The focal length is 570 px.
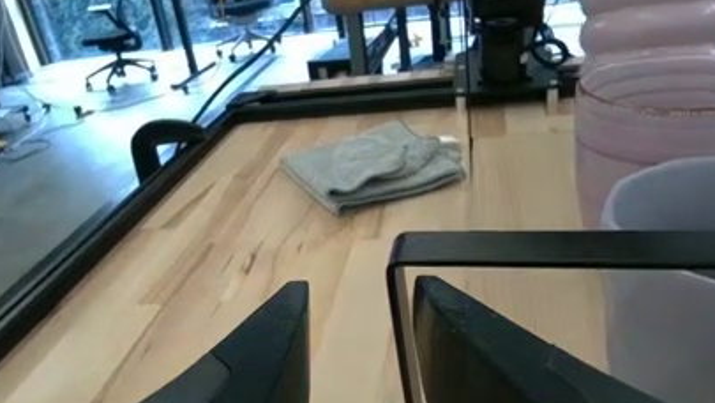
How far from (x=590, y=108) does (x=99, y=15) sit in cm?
582.6

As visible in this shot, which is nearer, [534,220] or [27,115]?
[534,220]

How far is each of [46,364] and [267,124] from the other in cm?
48.5

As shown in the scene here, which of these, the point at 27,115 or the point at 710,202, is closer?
the point at 710,202

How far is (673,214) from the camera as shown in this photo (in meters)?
0.21

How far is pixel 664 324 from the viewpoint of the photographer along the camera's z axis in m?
0.17

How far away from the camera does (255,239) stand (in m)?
0.51

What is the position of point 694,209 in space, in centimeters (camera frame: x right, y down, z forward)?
(12.0, 0.3, 21.5)

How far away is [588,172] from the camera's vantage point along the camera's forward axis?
30.5cm

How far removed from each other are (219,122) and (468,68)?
0.36m

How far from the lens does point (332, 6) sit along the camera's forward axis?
215.0 cm

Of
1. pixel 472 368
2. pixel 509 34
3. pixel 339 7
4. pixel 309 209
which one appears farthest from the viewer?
pixel 339 7

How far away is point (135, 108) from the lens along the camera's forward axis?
4696mm

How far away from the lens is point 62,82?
5.45 meters

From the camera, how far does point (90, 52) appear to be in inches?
220.34

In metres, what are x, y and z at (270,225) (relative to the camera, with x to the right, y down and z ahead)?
(-0.082, 0.022, 0.527)

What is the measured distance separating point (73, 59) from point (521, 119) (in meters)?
5.92

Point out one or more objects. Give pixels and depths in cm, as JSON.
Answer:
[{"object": "crumpled grey cloth", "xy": [375, 163], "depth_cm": 57.9}]
